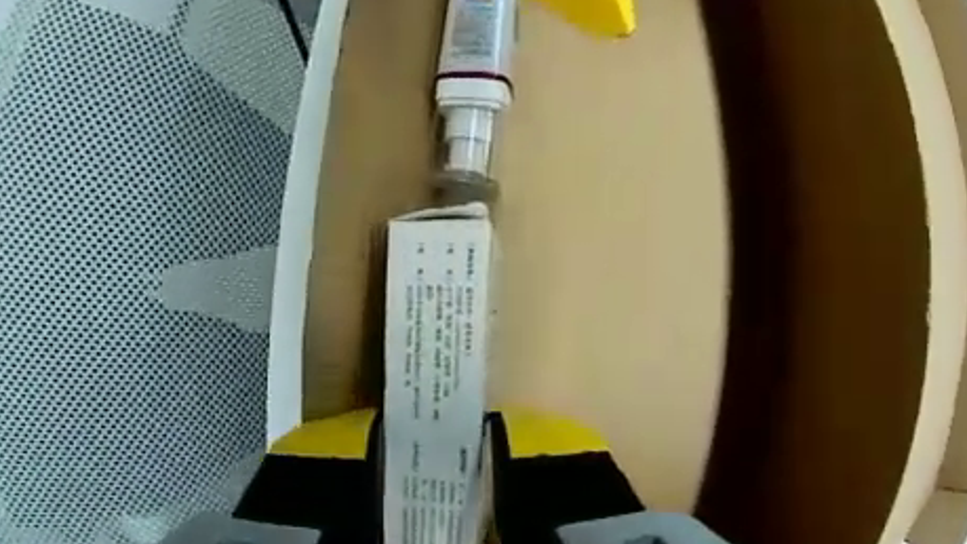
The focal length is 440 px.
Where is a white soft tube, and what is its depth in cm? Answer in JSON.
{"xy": [477, 41], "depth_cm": 15.8}
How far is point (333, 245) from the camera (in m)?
0.106
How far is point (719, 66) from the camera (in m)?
0.156
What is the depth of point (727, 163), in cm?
15.0
